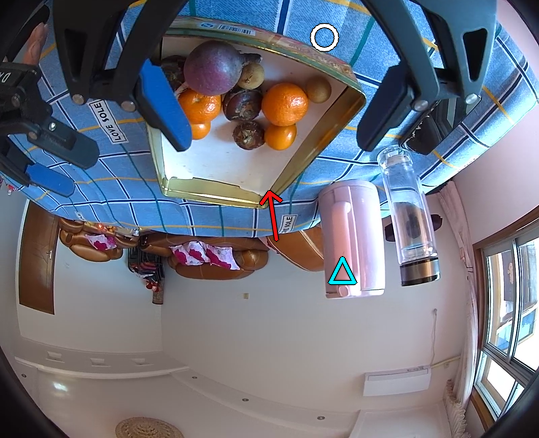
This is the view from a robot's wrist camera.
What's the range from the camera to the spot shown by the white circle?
5.4 in

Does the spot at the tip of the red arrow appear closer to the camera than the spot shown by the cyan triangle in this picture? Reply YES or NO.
NO

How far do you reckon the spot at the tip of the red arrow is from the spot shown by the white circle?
10.9 in

